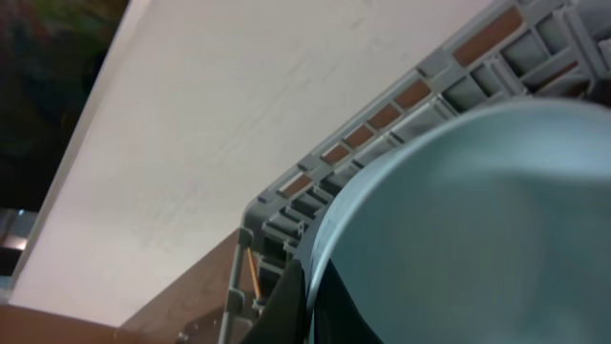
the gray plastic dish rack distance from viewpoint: 29.7 cm
